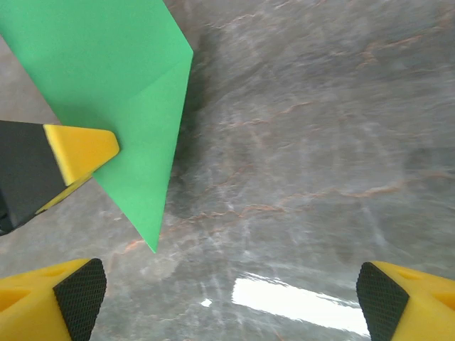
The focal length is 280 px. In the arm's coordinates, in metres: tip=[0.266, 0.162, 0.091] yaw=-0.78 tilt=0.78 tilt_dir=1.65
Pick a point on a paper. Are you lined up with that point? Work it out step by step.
Paper: pixel (107, 64)
Going straight down, the gripper lands at: (312, 233)
Offset right in the image ≈ -0.108 m
Offset up in the image ≈ 0.102 m
Image right, in the arm's axes = (cos(yaw), sin(yaw)) = (cos(-0.78), sin(-0.78)) = (0.711, -0.703)
Image up, in the arm's axes = (-sin(yaw), cos(yaw)) = (0.703, 0.711)
Move = offset right × image right + offset up × image up = -0.108 × (0.711, -0.703) + 0.102 × (0.703, 0.711) = (-0.005, 0.148) m
New position = tip + move = (0.266, 0.162) + (-0.005, 0.148) = (0.261, 0.310) m
Length of the move = √((-0.005)² + 0.148²) = 0.148 m
Lined up (within 0.02 m)? 0.148 ≥ 0.02, so no
